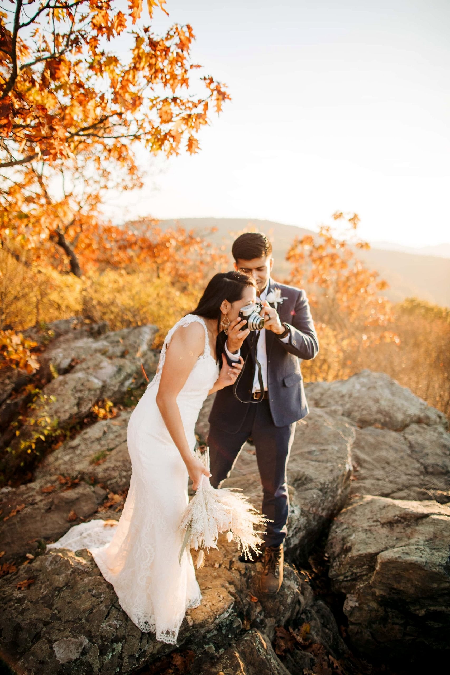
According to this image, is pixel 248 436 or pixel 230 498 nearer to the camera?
pixel 230 498

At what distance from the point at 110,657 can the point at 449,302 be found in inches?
1556

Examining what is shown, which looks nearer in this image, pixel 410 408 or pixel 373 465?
pixel 373 465

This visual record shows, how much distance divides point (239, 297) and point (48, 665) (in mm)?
2471

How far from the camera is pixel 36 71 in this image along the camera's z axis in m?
3.30

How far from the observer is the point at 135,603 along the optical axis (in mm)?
2332

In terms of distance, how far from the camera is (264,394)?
265 centimetres

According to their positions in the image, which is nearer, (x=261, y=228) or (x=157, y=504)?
(x=157, y=504)

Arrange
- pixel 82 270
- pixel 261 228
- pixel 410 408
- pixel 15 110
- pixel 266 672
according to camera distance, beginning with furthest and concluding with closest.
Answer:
pixel 82 270, pixel 261 228, pixel 410 408, pixel 15 110, pixel 266 672

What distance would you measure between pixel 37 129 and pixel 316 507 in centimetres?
432

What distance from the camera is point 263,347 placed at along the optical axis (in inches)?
106

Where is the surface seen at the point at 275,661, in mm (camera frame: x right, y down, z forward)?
(335, 2141, 2326)

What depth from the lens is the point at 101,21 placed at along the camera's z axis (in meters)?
3.17

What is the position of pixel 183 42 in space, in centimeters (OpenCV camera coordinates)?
(-41, -291, 348)

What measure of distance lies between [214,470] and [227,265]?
1818cm

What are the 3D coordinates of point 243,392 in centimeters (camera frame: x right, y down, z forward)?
(14, 42, 268)

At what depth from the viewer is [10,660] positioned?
2.07 meters

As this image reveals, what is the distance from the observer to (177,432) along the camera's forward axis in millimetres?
2146

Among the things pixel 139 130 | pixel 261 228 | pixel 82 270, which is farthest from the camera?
pixel 82 270

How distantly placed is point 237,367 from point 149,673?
6.57 feet

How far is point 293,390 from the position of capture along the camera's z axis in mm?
2703

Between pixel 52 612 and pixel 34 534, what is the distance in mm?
1617

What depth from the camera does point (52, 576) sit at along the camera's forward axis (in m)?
2.57
